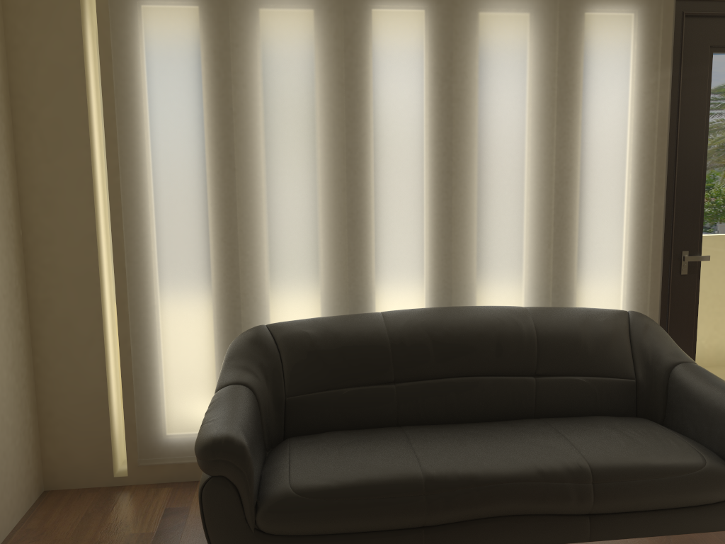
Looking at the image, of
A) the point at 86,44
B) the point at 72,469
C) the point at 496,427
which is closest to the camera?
the point at 496,427

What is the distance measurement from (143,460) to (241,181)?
1524 mm

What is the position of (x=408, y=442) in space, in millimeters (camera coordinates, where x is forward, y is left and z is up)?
(2606, -192, -707)

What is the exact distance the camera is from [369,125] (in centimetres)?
315

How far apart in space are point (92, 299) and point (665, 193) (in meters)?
3.04

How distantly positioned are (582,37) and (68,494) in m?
3.50

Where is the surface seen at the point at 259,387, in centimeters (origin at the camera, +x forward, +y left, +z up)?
(280, 46, -51)

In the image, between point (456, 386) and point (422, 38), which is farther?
point (422, 38)

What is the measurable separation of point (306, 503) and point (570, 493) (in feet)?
3.27

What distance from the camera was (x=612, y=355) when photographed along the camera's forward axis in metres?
3.02

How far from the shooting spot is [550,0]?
10.4 feet

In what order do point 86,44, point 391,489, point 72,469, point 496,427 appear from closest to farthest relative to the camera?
point 391,489 → point 496,427 → point 86,44 → point 72,469

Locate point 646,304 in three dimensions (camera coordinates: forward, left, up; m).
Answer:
(3.45, -1.56, -0.18)

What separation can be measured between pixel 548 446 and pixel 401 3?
2174 mm

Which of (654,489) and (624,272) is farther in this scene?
(624,272)

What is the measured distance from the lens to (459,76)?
10.4ft

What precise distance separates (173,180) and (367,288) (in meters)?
1.11

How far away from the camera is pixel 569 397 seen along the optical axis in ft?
9.77

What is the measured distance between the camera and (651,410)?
9.91 feet

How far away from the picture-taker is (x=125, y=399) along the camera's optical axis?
3.21m

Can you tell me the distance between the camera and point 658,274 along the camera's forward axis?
3.44 m

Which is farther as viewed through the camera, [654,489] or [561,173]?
[561,173]

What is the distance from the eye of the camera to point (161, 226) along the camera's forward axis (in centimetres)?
310
